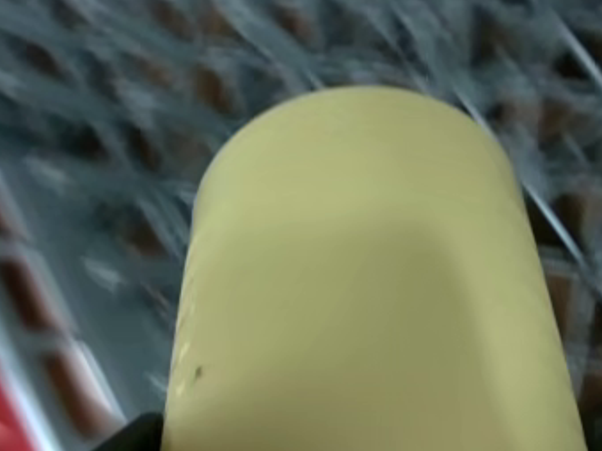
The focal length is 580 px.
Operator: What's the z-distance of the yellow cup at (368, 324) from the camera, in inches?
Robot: Close to 2.9 in.
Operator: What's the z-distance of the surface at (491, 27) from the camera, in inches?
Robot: Close to 10.2 in.
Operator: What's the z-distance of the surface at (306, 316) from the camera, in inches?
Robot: Close to 3.0 in.
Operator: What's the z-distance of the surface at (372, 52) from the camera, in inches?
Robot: Close to 11.0 in.
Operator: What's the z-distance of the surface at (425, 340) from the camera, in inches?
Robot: Close to 2.9 in.
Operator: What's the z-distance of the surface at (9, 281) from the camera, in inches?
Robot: Close to 10.6 in.
